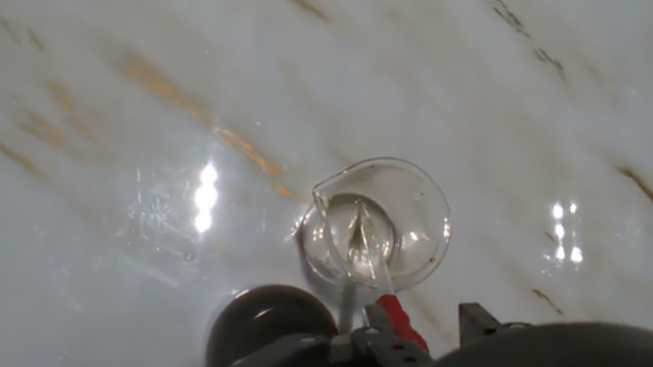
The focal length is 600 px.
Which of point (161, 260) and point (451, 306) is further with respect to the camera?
point (451, 306)

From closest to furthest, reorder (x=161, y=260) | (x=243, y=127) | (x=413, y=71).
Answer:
(x=161, y=260) < (x=243, y=127) < (x=413, y=71)

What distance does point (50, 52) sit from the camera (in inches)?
12.25

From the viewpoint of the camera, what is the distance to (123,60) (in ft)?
1.04

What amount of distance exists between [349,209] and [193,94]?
0.343 feet

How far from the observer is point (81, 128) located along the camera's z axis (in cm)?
30.8

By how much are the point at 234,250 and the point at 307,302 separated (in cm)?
9.9

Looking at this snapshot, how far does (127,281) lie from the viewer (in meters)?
0.30

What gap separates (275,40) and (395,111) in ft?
0.26

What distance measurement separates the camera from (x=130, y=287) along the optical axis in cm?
30.0

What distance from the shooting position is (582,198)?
0.36 m

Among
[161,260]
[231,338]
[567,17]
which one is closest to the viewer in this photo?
[231,338]

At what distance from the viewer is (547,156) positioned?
0.36 metres

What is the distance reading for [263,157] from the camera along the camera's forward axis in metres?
0.33

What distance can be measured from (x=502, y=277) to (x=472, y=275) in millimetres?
19

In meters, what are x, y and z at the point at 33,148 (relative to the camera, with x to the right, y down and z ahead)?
(-0.147, -0.018, 0.302)

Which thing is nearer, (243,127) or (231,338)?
(231,338)

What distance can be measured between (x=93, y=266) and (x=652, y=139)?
338 mm

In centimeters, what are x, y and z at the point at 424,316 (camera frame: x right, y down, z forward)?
(5.4, 7.3, 32.9)

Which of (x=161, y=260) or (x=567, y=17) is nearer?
(x=161, y=260)

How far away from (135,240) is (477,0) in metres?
0.25

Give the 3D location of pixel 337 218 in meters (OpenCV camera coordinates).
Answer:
(0.006, 0.019, 0.319)

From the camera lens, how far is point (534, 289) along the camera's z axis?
34.5 cm
